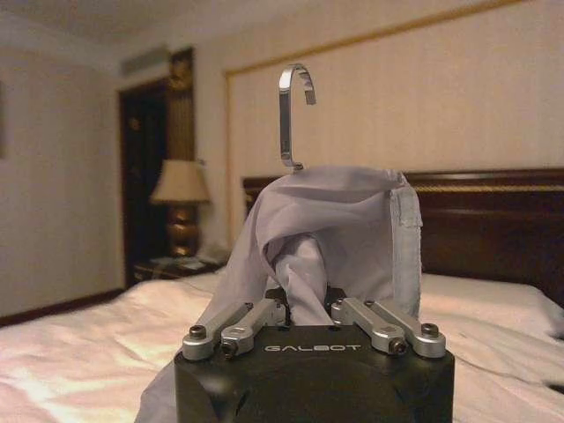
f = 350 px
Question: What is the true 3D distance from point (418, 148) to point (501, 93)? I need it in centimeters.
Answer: ~44.3 cm

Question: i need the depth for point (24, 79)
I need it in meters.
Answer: ~2.884 m

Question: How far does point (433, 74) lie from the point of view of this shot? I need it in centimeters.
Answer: ~179.5 cm

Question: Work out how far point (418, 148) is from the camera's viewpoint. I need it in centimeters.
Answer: ~186.3 cm

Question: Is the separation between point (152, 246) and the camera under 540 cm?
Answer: Yes

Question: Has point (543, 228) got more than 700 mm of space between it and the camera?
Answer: Yes

